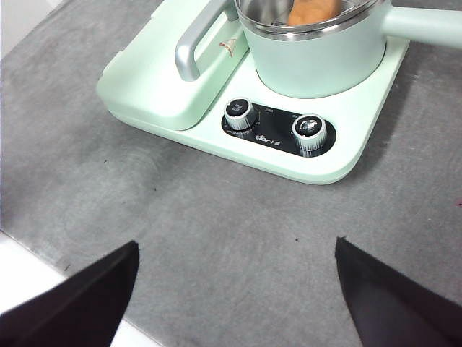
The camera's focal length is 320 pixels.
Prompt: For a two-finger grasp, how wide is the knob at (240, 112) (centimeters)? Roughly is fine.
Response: 3 cm.

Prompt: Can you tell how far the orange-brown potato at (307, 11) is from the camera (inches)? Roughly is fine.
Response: 13 in.

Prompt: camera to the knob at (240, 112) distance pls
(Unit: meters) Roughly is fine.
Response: 0.36 m.

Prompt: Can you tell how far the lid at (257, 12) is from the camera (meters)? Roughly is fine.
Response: 0.36 m.

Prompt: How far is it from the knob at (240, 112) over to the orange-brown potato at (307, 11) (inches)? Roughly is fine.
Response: 5 in.

